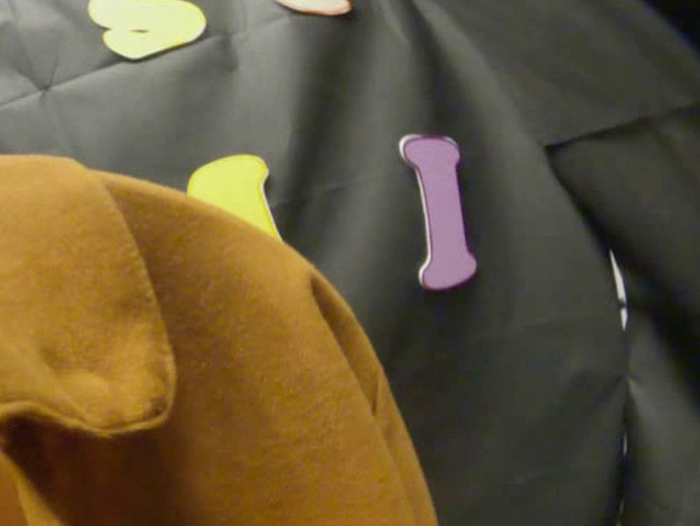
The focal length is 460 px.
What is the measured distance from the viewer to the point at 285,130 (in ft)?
2.234

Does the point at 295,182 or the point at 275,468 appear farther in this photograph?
the point at 295,182

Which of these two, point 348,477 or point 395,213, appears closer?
point 348,477

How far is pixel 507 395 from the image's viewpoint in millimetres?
803

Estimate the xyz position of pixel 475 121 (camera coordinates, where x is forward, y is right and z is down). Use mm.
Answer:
(820, 271, -311)

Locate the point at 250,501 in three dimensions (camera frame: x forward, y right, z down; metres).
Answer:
(0.121, -0.026, 0.083)

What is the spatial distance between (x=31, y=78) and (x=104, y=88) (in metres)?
0.133

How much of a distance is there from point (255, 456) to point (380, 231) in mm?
601

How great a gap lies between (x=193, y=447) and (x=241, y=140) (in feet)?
2.005

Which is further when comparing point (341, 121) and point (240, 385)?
point (341, 121)

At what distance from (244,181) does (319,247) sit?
151mm

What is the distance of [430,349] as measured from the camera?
2.420 feet

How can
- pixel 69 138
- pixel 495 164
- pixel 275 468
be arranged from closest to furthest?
pixel 275 468 < pixel 69 138 < pixel 495 164

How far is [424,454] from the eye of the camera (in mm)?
740

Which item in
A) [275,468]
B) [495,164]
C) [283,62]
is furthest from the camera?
[495,164]

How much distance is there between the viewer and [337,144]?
709 mm

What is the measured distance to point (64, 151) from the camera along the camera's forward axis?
0.558 metres

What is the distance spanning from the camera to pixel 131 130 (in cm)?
60.0

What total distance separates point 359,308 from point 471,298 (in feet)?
0.722

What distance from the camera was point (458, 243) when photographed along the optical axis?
0.764 m

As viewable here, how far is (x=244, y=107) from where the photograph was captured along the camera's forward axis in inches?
26.33

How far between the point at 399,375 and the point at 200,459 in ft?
2.041

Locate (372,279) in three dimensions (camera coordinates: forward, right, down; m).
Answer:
(0.694, 0.034, 0.027)
